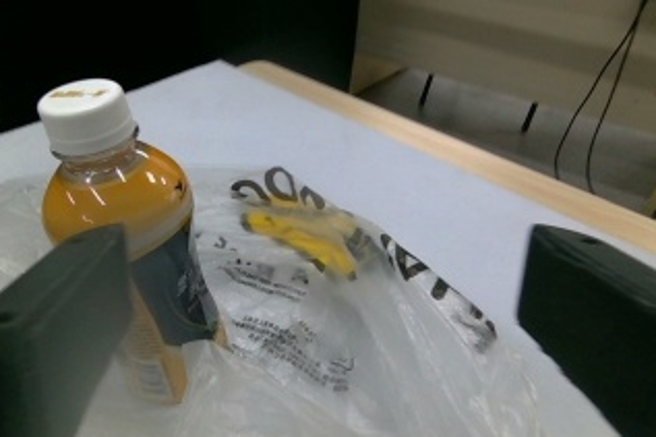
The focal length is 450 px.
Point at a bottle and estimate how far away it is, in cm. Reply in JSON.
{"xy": [116, 183], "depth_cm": 16.5}
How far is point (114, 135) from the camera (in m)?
0.157
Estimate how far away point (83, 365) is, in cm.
7.4
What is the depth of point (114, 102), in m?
0.155
